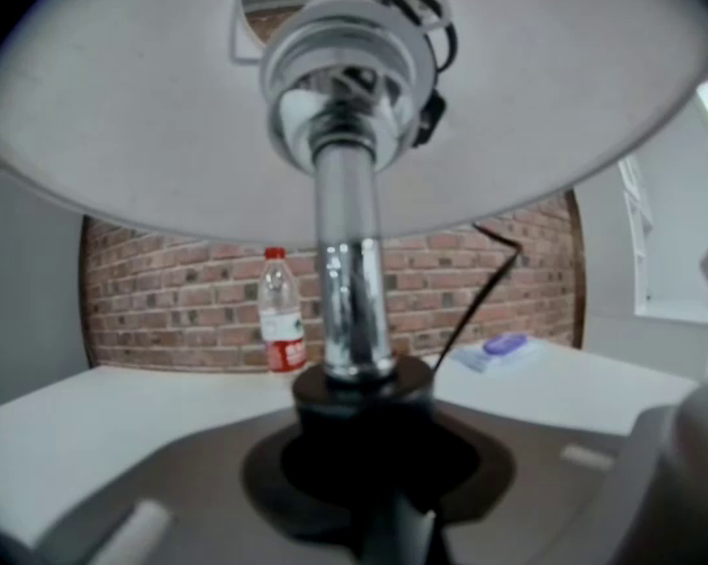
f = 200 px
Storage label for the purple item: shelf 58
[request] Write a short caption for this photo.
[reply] Looking up under a lampshade
[request] I need to know if the spot at (359, 289) is closer than 140mm to the camera. Return a boolean.
[reply] True
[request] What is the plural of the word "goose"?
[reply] The plural of "goose" is "geese".
[request] Does the camera see the spot at (208, 360) at a greater distance than the bottle near (279, 310)? Return a boolean.
[reply] True
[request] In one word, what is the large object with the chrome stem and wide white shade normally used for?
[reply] Lighting
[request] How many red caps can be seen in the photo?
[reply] There is one red cap.
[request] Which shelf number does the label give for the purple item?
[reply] Shelf 58
